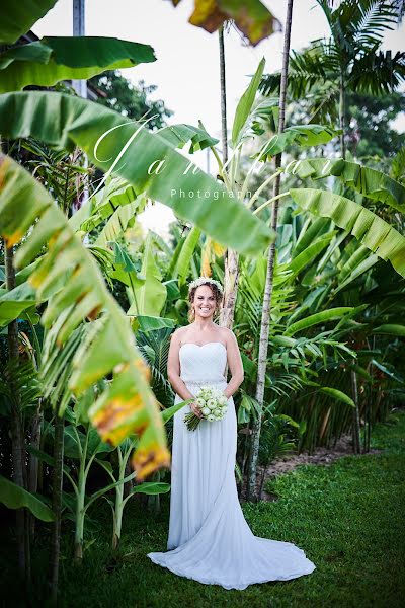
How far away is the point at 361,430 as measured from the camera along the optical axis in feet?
31.9

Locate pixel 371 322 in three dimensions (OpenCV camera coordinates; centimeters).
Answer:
(231, 26, 718)

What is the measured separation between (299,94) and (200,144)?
4.56m

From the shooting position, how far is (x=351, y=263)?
23.0 ft

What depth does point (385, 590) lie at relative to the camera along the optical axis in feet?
12.4

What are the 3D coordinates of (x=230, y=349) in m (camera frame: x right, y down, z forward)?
(0.25, 0.40, 4.67)

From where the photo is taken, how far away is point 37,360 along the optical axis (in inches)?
153

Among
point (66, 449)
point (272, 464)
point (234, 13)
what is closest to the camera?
point (234, 13)

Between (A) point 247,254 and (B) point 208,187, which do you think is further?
(B) point 208,187

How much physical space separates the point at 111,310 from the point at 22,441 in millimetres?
1908

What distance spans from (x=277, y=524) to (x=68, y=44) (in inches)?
175

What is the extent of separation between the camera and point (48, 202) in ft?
7.06

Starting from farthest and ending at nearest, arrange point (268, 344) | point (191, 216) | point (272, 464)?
1. point (272, 464)
2. point (268, 344)
3. point (191, 216)

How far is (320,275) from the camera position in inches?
300

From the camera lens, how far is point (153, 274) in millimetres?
5141

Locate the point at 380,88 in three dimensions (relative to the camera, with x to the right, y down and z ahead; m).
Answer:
(2.64, -3.20, 7.78)

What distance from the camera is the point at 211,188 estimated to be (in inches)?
104

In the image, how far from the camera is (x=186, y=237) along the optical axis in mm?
6168

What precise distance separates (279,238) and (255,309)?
2.30 metres

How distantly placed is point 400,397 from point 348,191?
4670mm

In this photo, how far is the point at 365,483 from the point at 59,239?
5.72 m

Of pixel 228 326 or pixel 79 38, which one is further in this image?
pixel 228 326

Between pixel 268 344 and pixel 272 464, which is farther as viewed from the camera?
pixel 272 464
